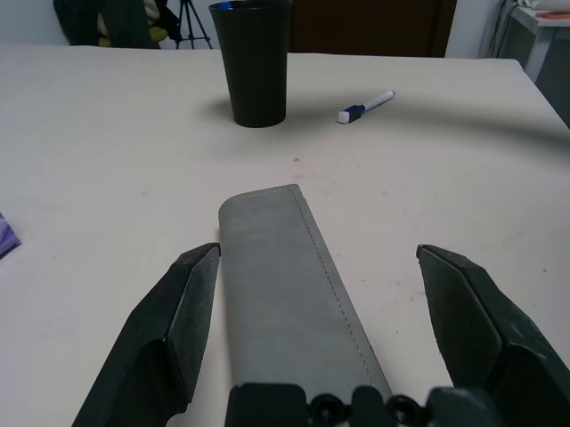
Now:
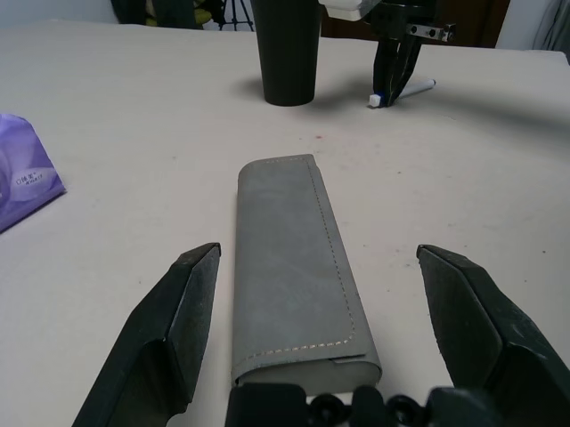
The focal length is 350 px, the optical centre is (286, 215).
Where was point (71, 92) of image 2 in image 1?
[20, 124]
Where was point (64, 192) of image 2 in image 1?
[18, 243]
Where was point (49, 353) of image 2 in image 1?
out of view
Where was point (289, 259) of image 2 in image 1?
[290, 311]
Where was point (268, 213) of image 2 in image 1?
[258, 256]
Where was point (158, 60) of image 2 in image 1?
[115, 83]
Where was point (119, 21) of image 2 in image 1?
[69, 43]
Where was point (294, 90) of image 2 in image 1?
[265, 110]
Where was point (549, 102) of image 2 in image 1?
[516, 110]
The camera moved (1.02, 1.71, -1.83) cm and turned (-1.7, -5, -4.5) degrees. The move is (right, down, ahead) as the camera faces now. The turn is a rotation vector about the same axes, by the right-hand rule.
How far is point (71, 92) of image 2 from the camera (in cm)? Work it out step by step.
In image 1: (20, 124)
Lens distortion: small
Without the rotation = (20, 124) rotated by (1.7, 5, 4.5) degrees = (71, 100)
Disparity in y = 100 - 92 = 8 px, too small to triangulate
Estimated depth ≈ 46.6 cm
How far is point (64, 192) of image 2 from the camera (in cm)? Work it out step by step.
In image 1: (18, 243)
Lens distortion: small
Without the rotation = (18, 243) rotated by (1.7, 5, 4.5) degrees = (63, 213)
Disparity in y = 213 - 192 = 21 px
Pixels from centre = 213 - 215 = -2 px
Depth = (focal length * move down - pixels from centre * move ahead) / disparity = (350 * 1.71 - (-2) * (-1.83)) / 21 = (598.5 - 3.66) / 21 = 594.84 / 21 = 28.3 cm
